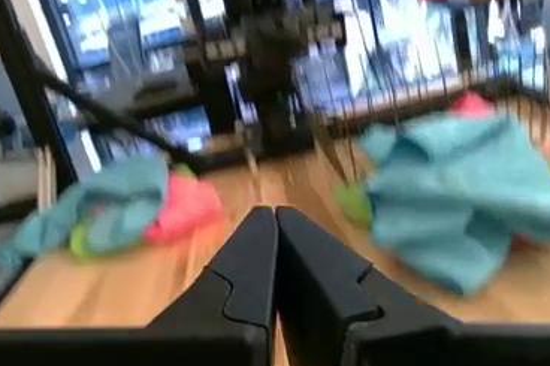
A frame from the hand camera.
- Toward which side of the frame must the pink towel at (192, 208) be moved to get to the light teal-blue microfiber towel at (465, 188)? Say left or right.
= right
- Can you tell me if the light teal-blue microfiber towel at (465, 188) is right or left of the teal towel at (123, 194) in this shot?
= right
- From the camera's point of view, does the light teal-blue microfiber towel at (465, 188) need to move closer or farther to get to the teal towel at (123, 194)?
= farther
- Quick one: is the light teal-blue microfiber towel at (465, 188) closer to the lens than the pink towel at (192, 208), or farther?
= closer
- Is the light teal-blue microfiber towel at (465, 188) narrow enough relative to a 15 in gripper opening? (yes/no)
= yes
